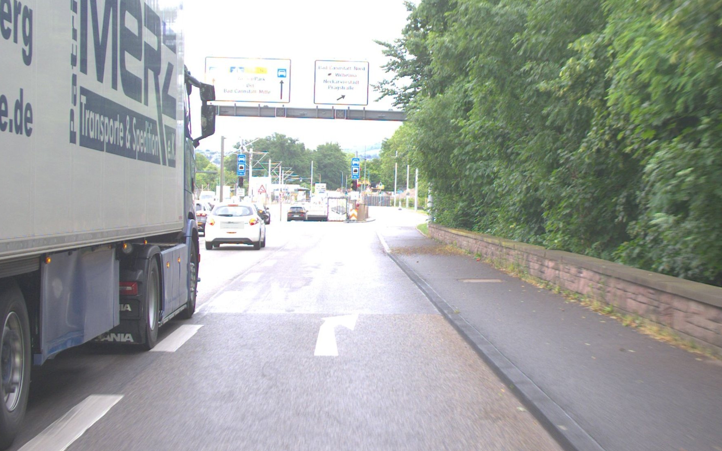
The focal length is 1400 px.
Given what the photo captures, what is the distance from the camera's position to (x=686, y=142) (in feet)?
52.8

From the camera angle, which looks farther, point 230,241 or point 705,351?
point 230,241

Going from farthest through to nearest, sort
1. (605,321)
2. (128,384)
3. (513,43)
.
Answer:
(513,43) > (605,321) > (128,384)

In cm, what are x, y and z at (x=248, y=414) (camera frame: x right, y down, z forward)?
(-80, 133, 995)

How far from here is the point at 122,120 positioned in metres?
11.3

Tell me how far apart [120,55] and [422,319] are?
775cm

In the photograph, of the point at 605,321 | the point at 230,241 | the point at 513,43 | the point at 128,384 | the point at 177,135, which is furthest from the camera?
the point at 230,241

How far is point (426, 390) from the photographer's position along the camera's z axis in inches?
444

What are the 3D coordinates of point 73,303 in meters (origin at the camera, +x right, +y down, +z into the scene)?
(-2.00, 0.54, 9.77)

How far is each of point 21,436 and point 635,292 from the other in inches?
373

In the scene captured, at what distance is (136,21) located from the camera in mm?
11873

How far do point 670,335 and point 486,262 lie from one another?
1670cm

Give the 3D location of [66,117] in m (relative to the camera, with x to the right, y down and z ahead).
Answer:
(-1.90, -0.69, 9.05)

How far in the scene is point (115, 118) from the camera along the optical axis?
36.0 ft

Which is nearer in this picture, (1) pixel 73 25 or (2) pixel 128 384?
(1) pixel 73 25

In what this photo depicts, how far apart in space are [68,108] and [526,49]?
700 inches

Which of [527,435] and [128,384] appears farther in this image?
[128,384]

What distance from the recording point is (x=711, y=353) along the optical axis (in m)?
13.2

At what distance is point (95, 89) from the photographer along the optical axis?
10.0 meters

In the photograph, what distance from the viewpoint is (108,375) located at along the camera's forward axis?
39.2 feet

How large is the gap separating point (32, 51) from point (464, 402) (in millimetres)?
4379

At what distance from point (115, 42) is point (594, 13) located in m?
14.3

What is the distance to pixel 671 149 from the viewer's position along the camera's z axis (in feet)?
56.8
